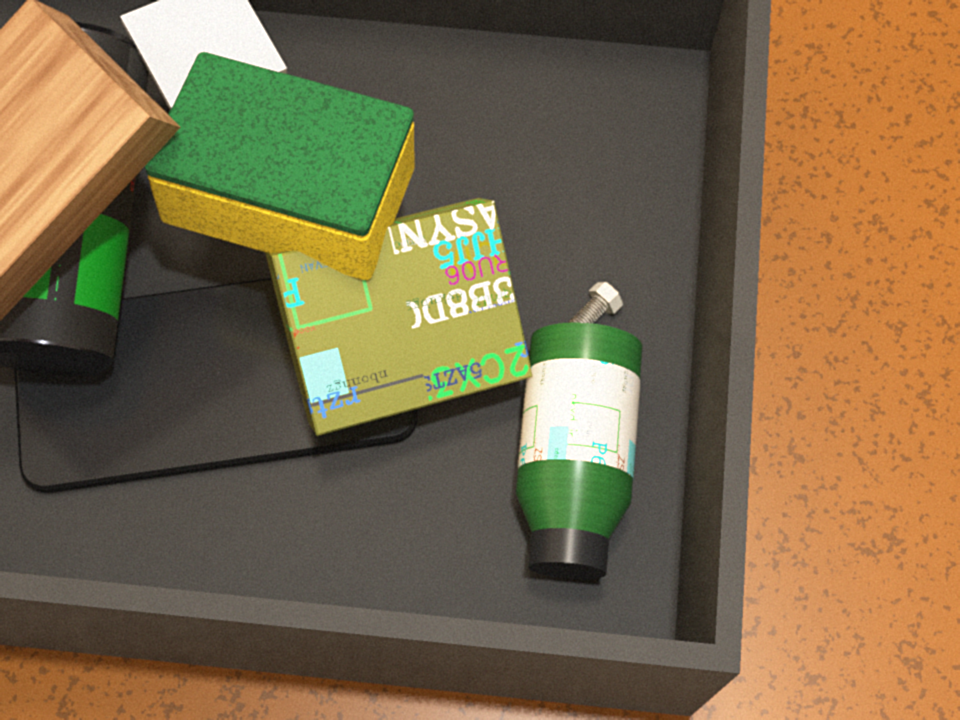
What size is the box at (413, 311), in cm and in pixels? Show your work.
True size ≈ 8.9 cm
Edges: (289, 344), (512, 286)
Size in the image = √((512 − 289)² + (344 − 286)²) = 230 px
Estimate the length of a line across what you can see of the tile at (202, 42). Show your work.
True size ≈ 5.0 cm
Edges: (143, 61), (260, 25)
Size in the image = √((260 − 143)² + (61 − 25)²) = 122 px
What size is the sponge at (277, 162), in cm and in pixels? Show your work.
True size ≈ 8.7 cm
Edges: (175, 133), (402, 198)
Size in the image = √((402 − 175)² + (198 − 133)²) = 236 px
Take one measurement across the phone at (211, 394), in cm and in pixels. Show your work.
True size ≈ 7.8 cm
Edges: (196, 288), (222, 467)
Size in the image = √((222 − 196)² + (467 − 288)²) = 181 px
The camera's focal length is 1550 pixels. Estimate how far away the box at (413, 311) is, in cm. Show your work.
Depth = focal length × true size ÷ size in the image = 1550 × 8.9 ÷ 230 = 60.0 cm
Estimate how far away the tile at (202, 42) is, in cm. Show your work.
Depth = focal length × true size ÷ size in the image = 1550 × 5.0 ÷ 122 = 63.5 cm
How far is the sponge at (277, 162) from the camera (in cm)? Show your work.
Depth = focal length × true size ÷ size in the image = 1550 × 8.7 ÷ 236 = 57.1 cm
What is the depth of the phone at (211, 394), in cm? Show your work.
Depth = focal length × true size ÷ size in the image = 1550 × 7.8 ÷ 181 = 66.8 cm
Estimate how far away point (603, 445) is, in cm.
58.5
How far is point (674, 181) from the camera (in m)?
0.670
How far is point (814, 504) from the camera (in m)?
0.625
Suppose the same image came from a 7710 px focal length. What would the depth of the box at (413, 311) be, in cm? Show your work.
Depth = focal length × true size ÷ size in the image = 7710 × 8.9 ÷ 230 = 298.3 cm
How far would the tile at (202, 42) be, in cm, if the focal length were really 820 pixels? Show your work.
Depth = focal length × true size ÷ size in the image = 820 × 5.0 ÷ 122 = 33.6 cm
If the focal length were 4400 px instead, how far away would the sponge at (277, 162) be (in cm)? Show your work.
Depth = focal length × true size ÷ size in the image = 4400 × 8.7 ÷ 236 = 162.2 cm
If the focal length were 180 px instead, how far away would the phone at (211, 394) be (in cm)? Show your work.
Depth = focal length × true size ÷ size in the image = 180 × 7.8 ÷ 181 = 7.8 cm
